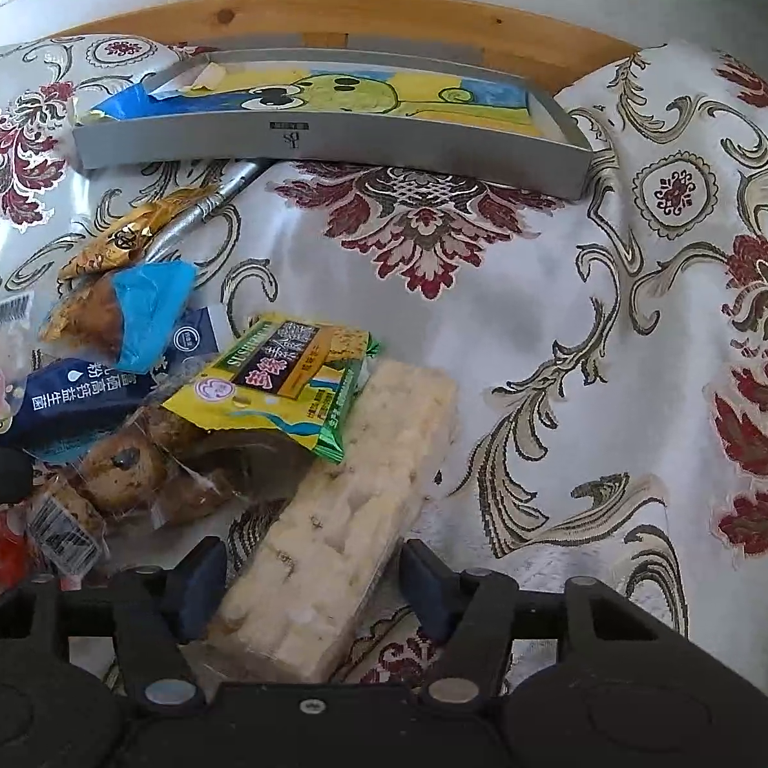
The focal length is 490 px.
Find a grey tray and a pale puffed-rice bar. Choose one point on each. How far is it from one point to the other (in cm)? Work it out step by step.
Grey tray: pixel (334, 146), depth ~ 25.6 cm
Pale puffed-rice bar: pixel (347, 515), depth ~ 13.2 cm
Offset in the image plane ~ 19.8 cm
Depth offset = 25.6 - 13.2 = 12.4 cm
Distance = sqrt(offset in the image plane**2 + depth offset**2) = sqrt(19.8**2 + 12.4**2) = 23.4 cm
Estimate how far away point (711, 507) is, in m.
0.125
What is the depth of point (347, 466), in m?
0.150
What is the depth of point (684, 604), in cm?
11.5
